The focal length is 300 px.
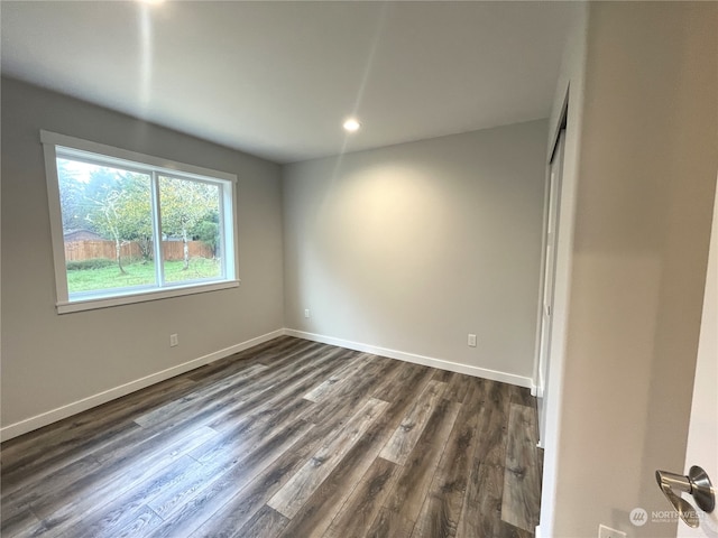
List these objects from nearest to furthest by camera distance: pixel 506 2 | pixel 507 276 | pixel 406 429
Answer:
1. pixel 506 2
2. pixel 406 429
3. pixel 507 276

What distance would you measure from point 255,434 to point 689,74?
2.78 metres

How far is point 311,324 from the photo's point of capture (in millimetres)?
4180

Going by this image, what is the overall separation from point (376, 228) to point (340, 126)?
3.91 feet

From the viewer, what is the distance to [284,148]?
3441mm

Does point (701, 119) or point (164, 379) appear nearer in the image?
point (701, 119)

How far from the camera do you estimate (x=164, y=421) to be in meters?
2.29

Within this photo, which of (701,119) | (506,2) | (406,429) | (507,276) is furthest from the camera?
(507,276)

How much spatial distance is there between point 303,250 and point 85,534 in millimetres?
3153

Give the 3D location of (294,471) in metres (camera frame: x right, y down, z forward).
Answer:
(-0.39, 1.23, 1.79)

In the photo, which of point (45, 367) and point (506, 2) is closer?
point (506, 2)

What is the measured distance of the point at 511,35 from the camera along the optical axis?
60.7 inches

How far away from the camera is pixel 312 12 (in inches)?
54.9

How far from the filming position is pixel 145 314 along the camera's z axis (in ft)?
9.19

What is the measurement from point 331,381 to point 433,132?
105 inches

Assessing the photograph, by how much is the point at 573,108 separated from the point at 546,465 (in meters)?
1.47

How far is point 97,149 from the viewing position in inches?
94.7

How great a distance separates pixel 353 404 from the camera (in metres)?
2.54

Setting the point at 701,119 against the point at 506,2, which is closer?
the point at 701,119

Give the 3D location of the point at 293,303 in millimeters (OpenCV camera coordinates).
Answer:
(-958, 499, 4320)

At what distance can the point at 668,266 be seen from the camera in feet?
2.95

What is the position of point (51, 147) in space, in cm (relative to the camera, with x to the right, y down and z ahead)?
(-227, -90, 218)

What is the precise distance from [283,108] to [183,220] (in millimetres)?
1748
